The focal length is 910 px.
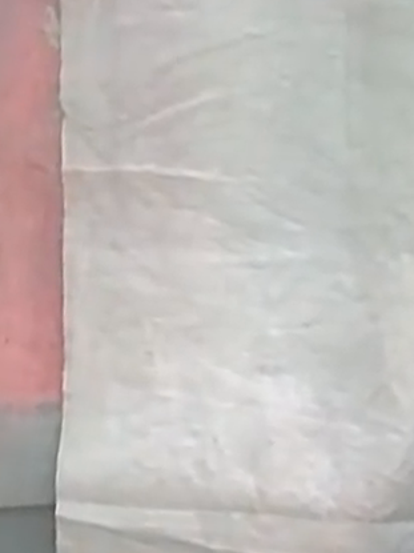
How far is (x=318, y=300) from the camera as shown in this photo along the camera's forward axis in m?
0.291

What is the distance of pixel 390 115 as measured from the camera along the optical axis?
0.921 ft

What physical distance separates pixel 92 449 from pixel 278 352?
0.218ft

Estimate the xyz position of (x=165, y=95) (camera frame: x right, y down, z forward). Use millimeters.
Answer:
(-14, -60, 298)

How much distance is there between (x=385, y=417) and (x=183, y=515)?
69mm

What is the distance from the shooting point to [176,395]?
29.2 cm

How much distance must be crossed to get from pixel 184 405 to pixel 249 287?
43 mm

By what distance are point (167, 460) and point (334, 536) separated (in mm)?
56

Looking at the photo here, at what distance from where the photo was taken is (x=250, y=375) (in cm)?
29.4

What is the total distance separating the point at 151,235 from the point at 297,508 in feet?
0.314

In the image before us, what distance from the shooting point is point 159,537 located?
0.943ft

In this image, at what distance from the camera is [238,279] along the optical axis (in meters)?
0.296

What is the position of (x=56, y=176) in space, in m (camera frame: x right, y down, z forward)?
(-0.050, -0.033, 0.302)

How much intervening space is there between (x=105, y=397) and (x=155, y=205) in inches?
2.51

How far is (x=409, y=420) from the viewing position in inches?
11.15

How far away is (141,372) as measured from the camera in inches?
11.61

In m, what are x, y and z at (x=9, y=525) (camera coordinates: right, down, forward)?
(-0.063, 0.079, 0.290)

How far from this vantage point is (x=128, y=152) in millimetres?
300
